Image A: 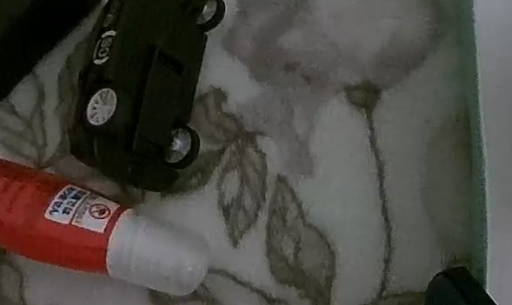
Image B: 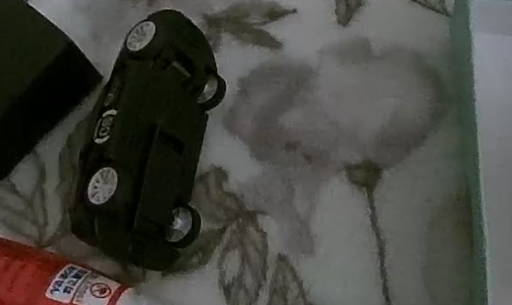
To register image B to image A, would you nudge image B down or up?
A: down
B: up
B
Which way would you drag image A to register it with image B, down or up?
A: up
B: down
B
